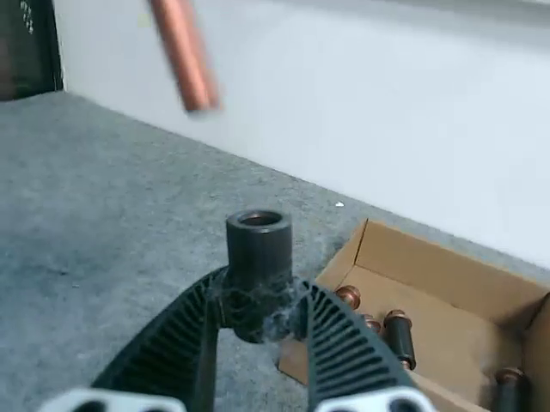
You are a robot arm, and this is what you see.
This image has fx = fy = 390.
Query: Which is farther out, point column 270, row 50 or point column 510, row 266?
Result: point column 270, row 50
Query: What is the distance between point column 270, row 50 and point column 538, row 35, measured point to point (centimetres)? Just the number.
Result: 28.5
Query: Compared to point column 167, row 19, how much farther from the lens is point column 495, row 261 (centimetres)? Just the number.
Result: 33.4
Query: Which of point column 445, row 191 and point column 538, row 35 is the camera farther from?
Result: point column 445, row 191
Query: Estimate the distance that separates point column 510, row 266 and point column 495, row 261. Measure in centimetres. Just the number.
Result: 1.5
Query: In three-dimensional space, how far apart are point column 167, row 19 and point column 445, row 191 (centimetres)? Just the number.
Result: 41.6
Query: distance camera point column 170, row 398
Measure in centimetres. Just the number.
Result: 7.8
